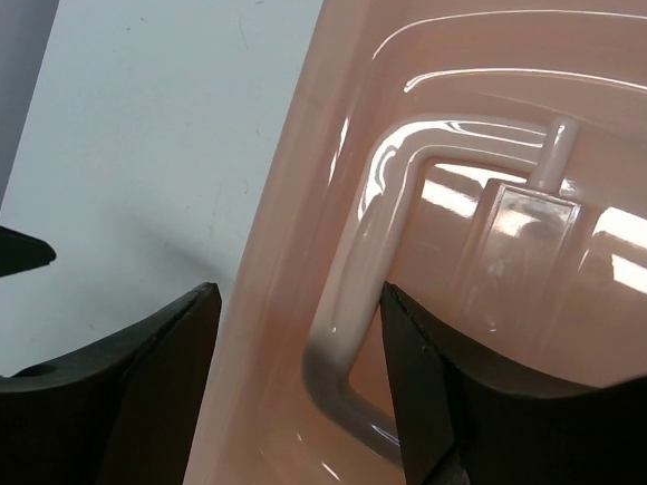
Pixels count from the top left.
Operator: Do you see a pale looped handle anywhere?
Robot: yes
